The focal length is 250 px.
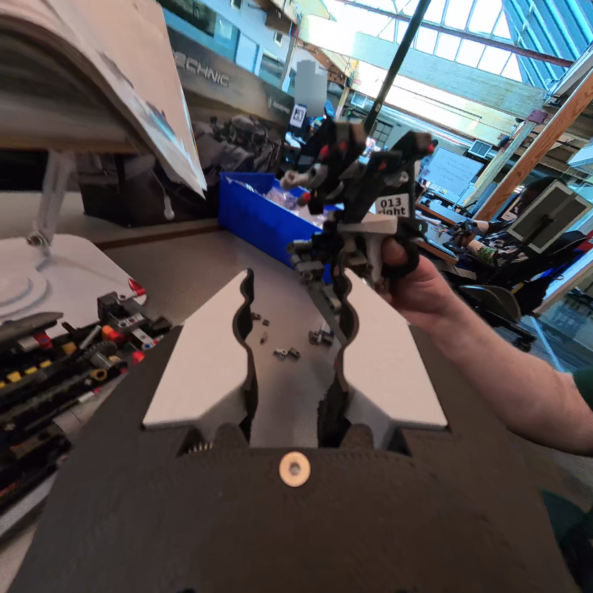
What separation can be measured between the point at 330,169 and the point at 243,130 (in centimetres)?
45.1

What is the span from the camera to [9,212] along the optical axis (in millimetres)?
331

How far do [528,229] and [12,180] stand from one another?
7.576 ft

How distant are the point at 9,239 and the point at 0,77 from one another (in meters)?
0.235

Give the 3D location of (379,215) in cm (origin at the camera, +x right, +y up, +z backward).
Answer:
(6.8, 6.6, -20.5)

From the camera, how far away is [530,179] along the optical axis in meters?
4.573

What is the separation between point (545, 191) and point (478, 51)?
592.4cm

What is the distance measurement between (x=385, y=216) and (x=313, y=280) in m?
0.086

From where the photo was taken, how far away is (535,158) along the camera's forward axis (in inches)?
114.50

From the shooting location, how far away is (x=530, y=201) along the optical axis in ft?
4.847

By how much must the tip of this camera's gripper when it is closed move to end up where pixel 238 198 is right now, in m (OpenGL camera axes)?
(-0.109, 0.169, -0.317)

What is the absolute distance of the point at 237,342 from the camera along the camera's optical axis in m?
0.084

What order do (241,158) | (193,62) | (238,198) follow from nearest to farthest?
(193,62), (238,198), (241,158)

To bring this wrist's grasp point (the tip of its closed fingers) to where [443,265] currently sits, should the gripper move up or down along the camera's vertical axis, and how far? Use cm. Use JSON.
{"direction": "up", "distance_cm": 20.2}

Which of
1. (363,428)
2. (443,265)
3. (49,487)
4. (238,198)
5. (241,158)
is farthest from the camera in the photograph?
(443,265)

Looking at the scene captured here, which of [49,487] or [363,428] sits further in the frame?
[49,487]

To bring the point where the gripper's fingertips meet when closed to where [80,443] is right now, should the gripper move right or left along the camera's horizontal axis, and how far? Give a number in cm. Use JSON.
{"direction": "left", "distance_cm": 5.0}

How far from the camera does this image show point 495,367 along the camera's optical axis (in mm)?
295

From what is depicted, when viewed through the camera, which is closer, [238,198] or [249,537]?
[249,537]

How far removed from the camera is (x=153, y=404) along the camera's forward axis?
6.5 centimetres

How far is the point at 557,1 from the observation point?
11.448 ft

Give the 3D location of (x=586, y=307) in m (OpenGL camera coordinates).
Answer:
(3.829, -0.145, -3.290)

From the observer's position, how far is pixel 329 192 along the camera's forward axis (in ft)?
0.539

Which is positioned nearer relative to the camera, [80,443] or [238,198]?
[80,443]

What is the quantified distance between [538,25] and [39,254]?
6827 mm

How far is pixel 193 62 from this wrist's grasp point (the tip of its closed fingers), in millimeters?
407

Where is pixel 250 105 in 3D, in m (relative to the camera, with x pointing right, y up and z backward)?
(-0.087, 0.361, -0.471)
